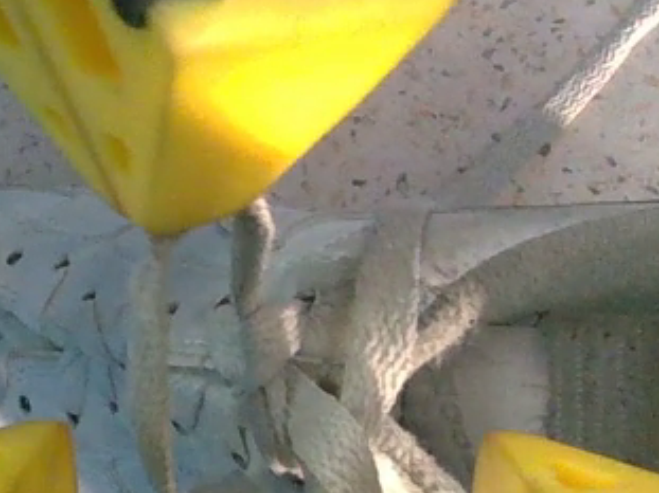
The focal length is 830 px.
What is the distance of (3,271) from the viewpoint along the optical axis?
0.16 metres

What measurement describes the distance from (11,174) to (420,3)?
211 mm

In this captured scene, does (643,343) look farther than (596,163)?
No

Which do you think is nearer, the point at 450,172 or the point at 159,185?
the point at 159,185

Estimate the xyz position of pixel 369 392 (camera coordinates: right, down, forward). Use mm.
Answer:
(5, 18, 108)

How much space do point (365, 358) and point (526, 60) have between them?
0.13m

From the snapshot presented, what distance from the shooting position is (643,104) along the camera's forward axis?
0.684 feet

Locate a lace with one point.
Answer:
[147, 345]

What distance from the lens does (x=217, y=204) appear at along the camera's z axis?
0.09 meters

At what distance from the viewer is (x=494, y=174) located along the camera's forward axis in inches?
8.47

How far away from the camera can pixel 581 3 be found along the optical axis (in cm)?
21.7

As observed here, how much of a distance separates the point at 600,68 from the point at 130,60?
17.4 centimetres

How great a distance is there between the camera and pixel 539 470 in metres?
0.08

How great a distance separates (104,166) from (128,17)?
0.03 meters

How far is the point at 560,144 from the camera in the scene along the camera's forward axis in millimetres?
212

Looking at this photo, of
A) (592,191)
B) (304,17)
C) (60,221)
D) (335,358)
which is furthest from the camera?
(592,191)

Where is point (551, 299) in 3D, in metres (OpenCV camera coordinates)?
(0.033, 0.008, 0.128)

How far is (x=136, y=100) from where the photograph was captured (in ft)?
0.23
